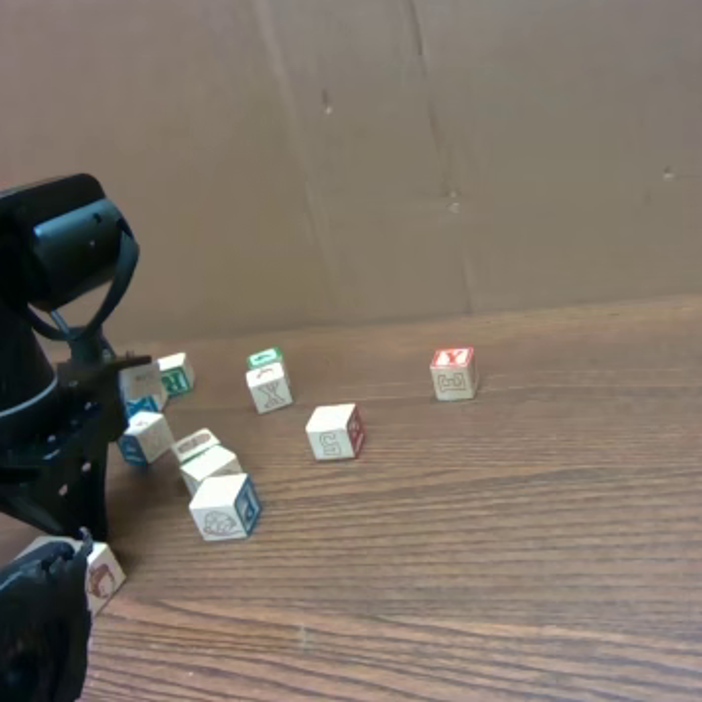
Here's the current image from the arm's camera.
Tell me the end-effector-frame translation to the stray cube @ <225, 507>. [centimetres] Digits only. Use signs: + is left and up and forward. (+12.4, -18.4, +24.4)
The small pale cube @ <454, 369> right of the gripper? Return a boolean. true
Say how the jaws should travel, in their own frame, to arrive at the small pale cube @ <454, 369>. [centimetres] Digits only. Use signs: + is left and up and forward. (-2.0, -15.1, +36.9)
